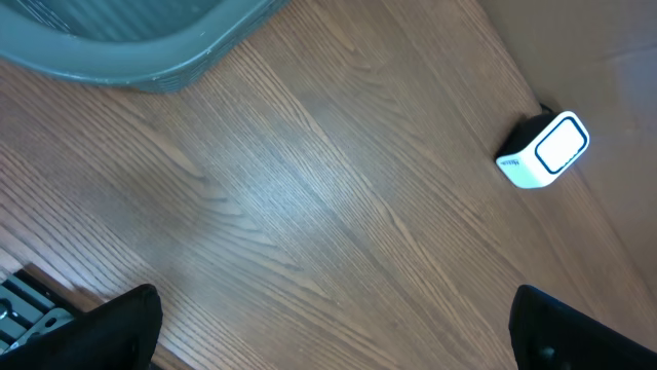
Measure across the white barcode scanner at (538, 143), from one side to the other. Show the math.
Actual size ≈ 10.8 cm
Edge pixels: (521, 124), (564, 171)
Apparent size = √((564 − 521)² + (171 − 124)²) = 64 px
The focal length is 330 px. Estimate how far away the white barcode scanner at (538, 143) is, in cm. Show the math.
Distance = focal length × actual size / apparent size = 330 × 10.8 / 64 = 55.7 cm
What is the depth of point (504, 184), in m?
0.615
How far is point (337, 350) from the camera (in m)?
0.499
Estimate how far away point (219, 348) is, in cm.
43.7
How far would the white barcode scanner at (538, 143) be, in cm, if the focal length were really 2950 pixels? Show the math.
Distance = focal length × actual size / apparent size = 2950 × 10.8 / 64 = 497.8 cm
